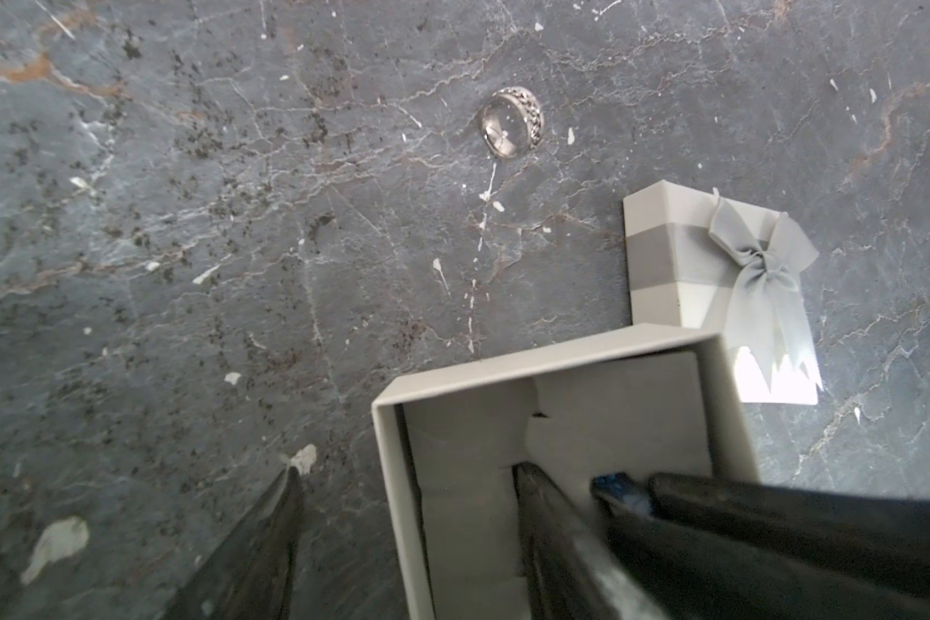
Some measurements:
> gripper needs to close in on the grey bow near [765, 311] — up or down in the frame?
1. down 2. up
2. up
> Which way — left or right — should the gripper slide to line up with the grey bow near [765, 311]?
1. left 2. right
2. right
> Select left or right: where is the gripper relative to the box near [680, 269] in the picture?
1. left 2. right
1. left
